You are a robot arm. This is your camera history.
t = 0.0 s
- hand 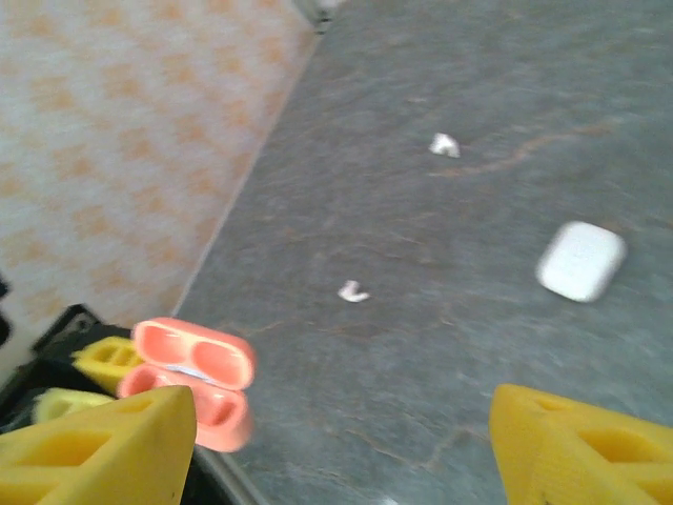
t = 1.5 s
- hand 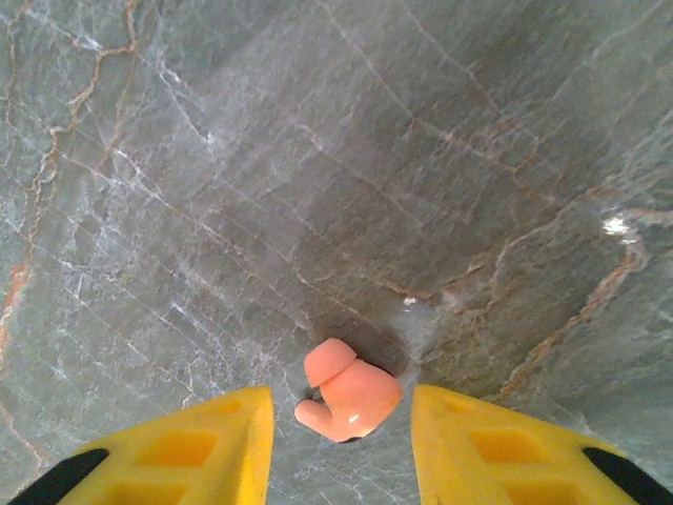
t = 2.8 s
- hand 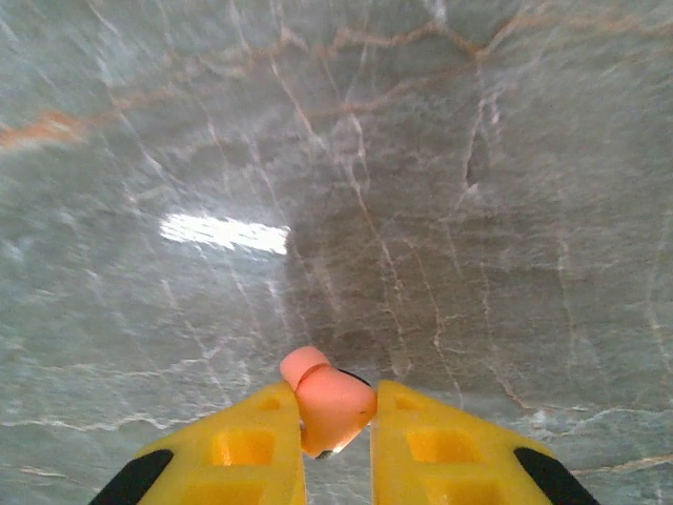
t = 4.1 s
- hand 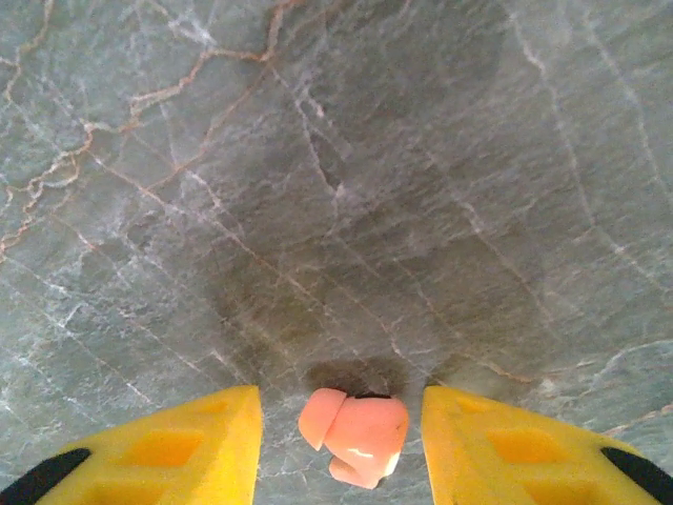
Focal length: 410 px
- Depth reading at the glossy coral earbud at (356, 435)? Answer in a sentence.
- I'd estimate 8.6 cm.
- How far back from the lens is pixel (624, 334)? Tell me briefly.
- Somewhere near 7.6 cm.
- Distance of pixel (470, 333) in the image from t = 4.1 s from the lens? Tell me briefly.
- Maybe 8.0 cm.
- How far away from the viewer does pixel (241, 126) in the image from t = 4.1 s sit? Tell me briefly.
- About 6.6 cm.
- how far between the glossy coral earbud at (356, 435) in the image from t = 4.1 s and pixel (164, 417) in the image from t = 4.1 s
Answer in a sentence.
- It comes to 3.8 cm.
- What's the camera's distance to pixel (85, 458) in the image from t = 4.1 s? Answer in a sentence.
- I'd say 6.1 cm.
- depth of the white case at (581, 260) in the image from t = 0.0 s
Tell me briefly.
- 30.9 cm from the camera.
